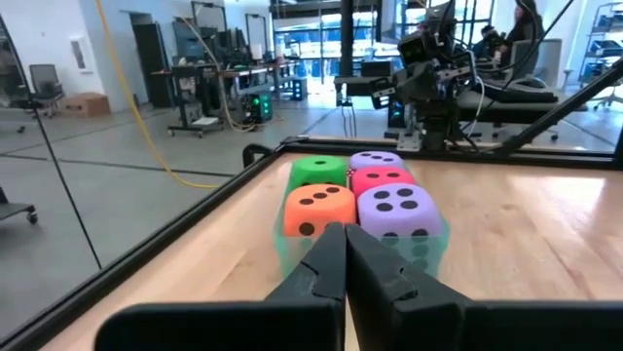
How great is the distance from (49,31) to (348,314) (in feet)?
23.902

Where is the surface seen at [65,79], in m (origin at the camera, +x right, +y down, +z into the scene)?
(-4.470, -1.789, 5.616)

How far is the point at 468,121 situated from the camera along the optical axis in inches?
40.74

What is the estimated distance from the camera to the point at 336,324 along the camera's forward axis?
0.121 feet

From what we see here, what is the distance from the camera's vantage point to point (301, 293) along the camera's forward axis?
0.061m

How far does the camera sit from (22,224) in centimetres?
229.6

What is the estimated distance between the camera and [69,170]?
3344 mm

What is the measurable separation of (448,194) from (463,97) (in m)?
0.682

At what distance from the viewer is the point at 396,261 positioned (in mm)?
76

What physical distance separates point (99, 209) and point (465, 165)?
2.727 meters

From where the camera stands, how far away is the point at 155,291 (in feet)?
1.152

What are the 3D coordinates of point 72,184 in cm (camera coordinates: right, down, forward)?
(-229.0, 5.5, 296.0)

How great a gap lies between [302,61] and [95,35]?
11.802 feet

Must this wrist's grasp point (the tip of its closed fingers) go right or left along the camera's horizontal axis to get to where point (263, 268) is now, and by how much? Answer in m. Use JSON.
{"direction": "left", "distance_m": 0.071}

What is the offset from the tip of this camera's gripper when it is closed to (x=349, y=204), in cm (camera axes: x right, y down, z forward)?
(3.0, 0.9, 24.6)

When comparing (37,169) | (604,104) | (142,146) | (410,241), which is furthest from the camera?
(604,104)

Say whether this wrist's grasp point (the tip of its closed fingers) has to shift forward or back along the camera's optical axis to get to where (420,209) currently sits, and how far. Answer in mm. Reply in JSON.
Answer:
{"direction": "forward", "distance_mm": 211}

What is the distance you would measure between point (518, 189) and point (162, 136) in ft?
15.868

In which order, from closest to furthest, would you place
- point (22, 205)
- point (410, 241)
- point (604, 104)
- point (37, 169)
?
1. point (410, 241)
2. point (22, 205)
3. point (37, 169)
4. point (604, 104)

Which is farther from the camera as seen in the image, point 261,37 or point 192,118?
point 261,37

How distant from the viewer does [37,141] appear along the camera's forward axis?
14.314 feet

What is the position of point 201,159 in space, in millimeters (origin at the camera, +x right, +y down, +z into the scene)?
(-1269, -219, 3537)

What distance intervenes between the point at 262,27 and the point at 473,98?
199.45 inches

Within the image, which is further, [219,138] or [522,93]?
[219,138]

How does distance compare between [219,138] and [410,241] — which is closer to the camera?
[410,241]

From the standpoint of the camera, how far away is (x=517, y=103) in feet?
3.177

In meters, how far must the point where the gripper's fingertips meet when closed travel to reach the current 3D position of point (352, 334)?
0.218
